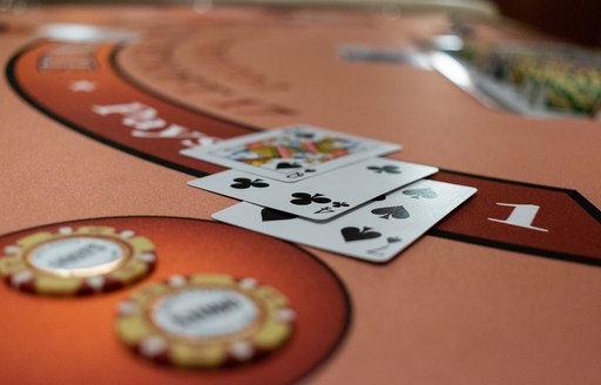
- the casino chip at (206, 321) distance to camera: 0.25 metres
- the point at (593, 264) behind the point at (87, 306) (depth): 0.04 metres
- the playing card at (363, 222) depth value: 0.31 metres
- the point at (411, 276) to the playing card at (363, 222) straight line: 0.03 metres
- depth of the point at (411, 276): 0.29 metres
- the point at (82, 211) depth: 0.31 metres
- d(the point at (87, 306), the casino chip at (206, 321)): 0.03 metres
